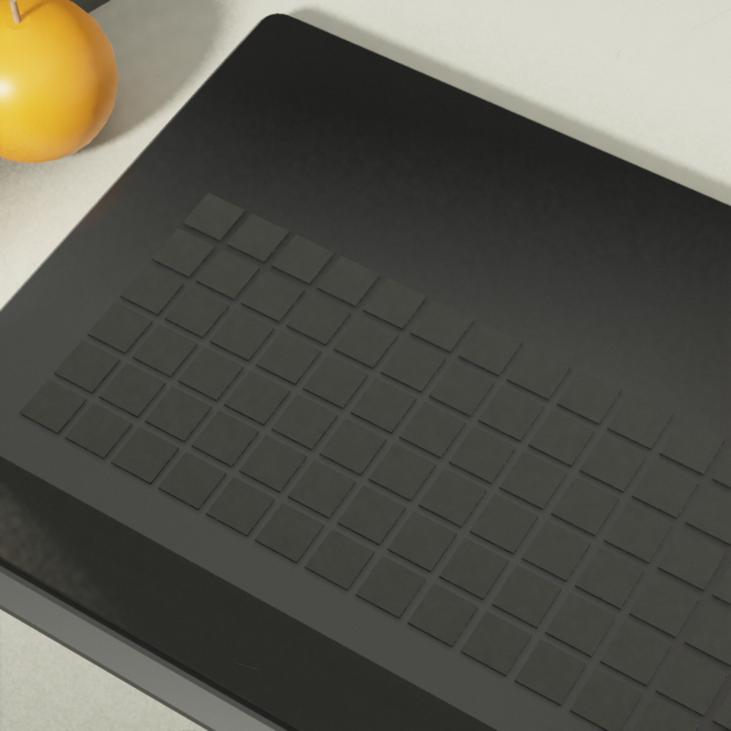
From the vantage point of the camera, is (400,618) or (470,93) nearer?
(400,618)

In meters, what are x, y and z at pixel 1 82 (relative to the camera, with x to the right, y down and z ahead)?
(-0.128, -0.100, 0.693)

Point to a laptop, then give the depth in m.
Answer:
(378, 415), 0.651 m

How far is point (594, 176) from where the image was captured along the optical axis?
0.709 m

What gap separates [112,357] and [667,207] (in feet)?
0.667

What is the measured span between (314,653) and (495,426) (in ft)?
0.441

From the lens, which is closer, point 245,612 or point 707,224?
point 245,612

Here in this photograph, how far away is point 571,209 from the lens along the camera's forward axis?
700 mm

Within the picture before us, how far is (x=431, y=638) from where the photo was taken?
604 mm

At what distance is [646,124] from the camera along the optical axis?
73.8 cm

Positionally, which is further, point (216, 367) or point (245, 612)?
point (216, 367)

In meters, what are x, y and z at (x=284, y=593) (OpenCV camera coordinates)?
(-0.025, 0.072, 0.615)

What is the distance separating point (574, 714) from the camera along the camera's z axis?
58.8cm

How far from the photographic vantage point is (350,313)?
0.677m

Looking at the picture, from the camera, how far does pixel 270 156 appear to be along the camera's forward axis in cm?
71.9

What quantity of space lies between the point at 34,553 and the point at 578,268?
0.929ft

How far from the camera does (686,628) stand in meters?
0.603

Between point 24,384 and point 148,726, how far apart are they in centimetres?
13.1
